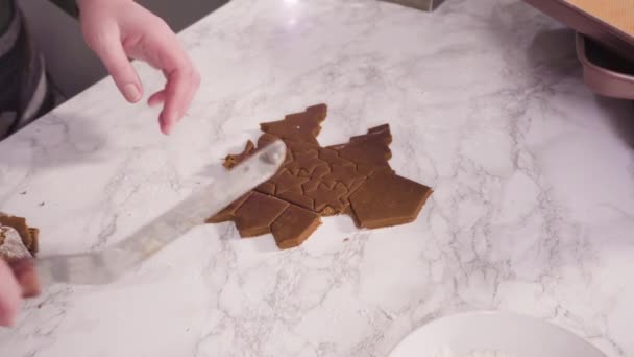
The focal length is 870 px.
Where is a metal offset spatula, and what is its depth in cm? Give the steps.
Location: (163, 225)
Edge pixels: (42, 284), (284, 157)
Span in the image = √((284 - 42)² + (284 - 157)²) = 273 px
Real span ≈ 20.0 cm
Depth = focal length × real span / span in the image = 870 × 20.0 / 273 = 63.7 cm
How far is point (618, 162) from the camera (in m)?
0.74
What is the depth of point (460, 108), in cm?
80.1
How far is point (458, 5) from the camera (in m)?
0.92
